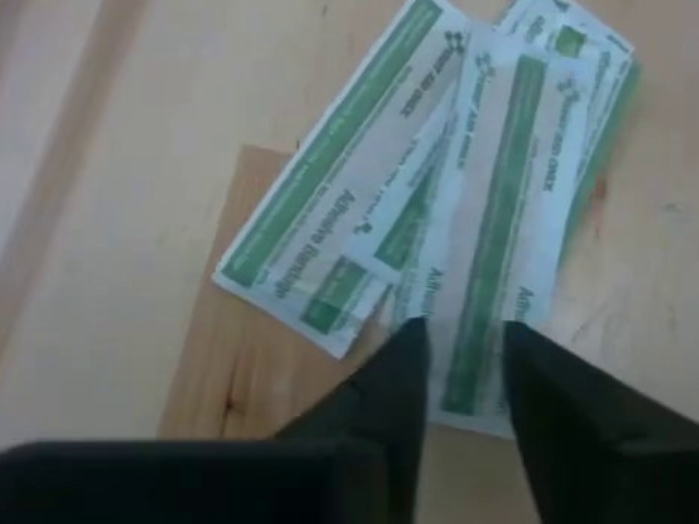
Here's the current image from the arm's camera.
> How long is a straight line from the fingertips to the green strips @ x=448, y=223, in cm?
The green strips @ x=448, y=223 is 3.1 centimeters away.
